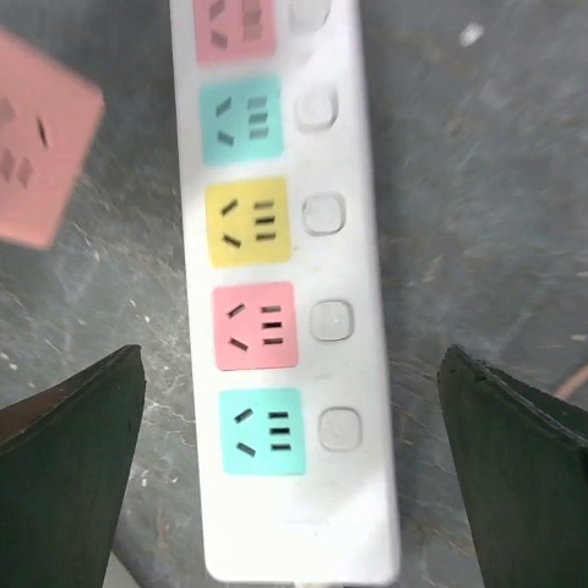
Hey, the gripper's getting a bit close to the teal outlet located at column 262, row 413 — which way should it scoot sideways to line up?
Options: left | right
left
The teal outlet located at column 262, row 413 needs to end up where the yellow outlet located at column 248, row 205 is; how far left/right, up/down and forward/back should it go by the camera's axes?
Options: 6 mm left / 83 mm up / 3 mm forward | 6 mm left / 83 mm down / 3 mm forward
6 mm left / 83 mm up / 3 mm forward
